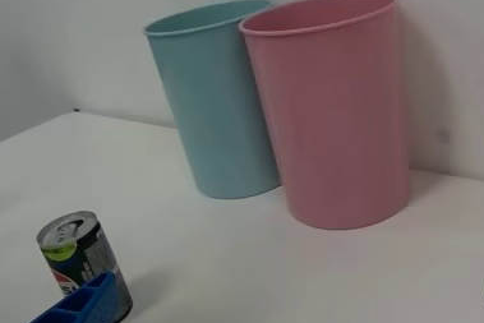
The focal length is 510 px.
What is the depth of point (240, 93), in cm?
58.4
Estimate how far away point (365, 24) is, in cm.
44.9
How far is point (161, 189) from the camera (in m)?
0.705
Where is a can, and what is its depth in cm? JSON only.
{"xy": [86, 266], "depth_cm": 43.3}
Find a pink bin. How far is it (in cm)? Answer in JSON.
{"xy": [335, 107], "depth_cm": 48.1}
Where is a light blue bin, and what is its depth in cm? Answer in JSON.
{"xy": [221, 98], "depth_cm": 58.3}
